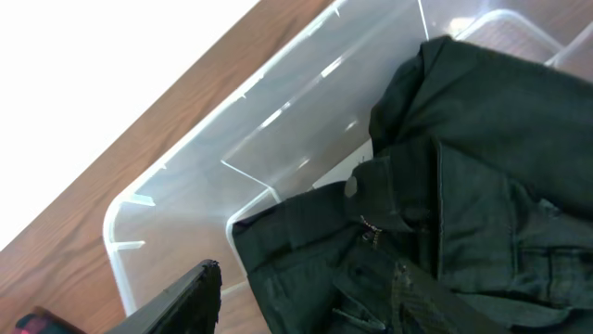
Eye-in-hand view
Q: To get my fingers lined up with the dark cloth at pixel (470, 199), which way and how far do I move sideways? Roughly is fine. Say it as you would aloud.
A: ten centimetres to the right
Q: Is the container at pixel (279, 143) found on the right side of the jaws from the camera's view? Reply YES or NO.
A: NO
Q: What's the camera depth reading for the dark cloth at pixel (470, 199)? Roughly is fine. Say it as you would aloud.
A: seventeen centimetres
Q: In the direction the gripper is pointing, how far off is the container? Roughly is fine. Say it as you would aloud.
A: eighteen centimetres
